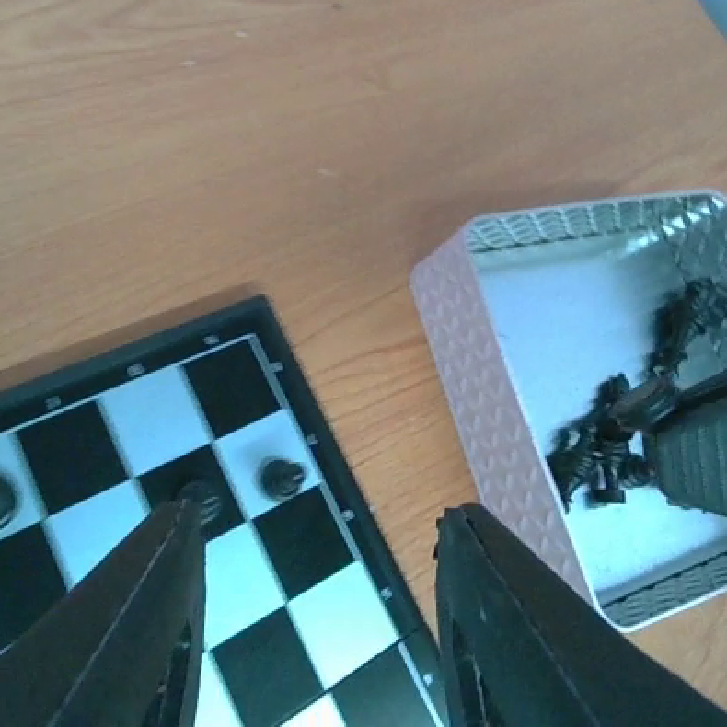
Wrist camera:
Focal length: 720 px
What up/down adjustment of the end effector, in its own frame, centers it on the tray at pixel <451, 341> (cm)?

down by 8.3

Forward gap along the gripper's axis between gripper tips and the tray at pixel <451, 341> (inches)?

8.2

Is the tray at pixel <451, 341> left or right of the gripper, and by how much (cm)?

right by 5.7

